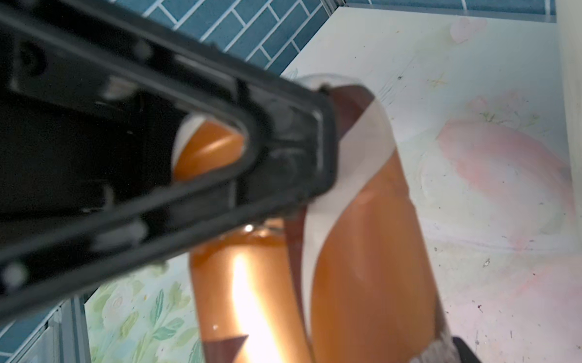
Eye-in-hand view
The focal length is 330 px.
Input: Estimate, in the real 3D scene, the distance from the spot at pixel column 431, row 112 to the spot at pixel column 496, row 247.
a. 18 centimeters
b. 12 centimeters
c. 41 centimeters
d. 27 centimeters
Output: a
Input: Judging by depth only, is the spot at pixel column 171, row 315 nearer to the viewer than the spot at pixel column 329, row 39?
a. No
b. Yes
Output: b
Input: Estimate how far from the lens the spot at pixel column 431, row 112 is.
a. 23 centimeters
b. 39 centimeters
c. 8 centimeters
d. 14 centimeters
Output: b
